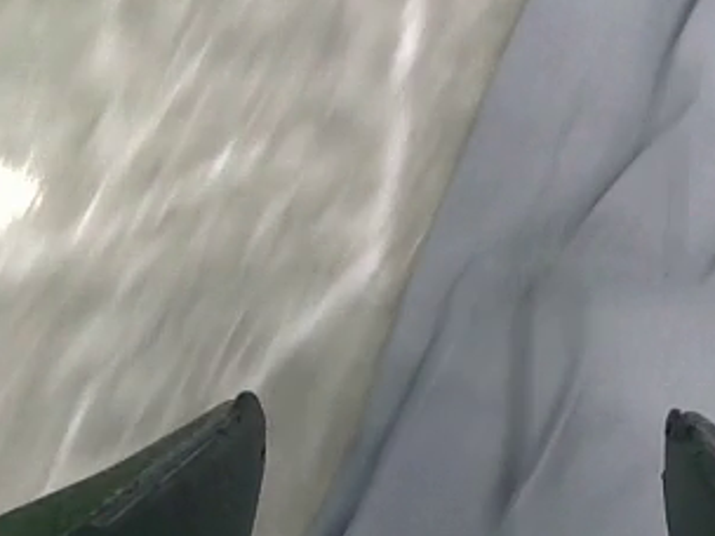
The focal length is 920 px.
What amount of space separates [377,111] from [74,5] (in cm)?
9.4

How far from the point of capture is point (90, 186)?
28.1 centimetres

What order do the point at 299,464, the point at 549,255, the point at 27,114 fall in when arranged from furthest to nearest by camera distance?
the point at 549,255 > the point at 299,464 > the point at 27,114

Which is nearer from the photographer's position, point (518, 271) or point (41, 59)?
point (41, 59)

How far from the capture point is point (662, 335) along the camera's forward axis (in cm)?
34.3

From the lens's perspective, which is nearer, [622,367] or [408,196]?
[408,196]

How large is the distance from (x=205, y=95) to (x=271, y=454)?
113 mm

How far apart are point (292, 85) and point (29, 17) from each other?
75 mm

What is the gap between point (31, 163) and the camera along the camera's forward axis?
27.6 cm

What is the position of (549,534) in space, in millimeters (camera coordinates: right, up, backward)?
(69, -97, -324)

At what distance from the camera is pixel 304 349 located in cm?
30.1

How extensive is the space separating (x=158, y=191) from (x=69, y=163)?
0.083 feet

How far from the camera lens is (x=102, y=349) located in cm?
28.2

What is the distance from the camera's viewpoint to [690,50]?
33.9cm

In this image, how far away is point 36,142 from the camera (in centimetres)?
27.6

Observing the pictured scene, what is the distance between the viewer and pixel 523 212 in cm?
32.2

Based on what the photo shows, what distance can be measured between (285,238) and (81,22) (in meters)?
0.084

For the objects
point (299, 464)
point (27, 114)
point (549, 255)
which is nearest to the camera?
point (27, 114)

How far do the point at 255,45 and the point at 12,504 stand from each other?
152mm

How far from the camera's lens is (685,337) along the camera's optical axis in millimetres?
346

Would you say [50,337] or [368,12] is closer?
[50,337]

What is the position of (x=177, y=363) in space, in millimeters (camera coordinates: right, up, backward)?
(-54, -29, -289)

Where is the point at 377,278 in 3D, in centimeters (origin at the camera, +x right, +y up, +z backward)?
(0.7, -0.4, -30.8)
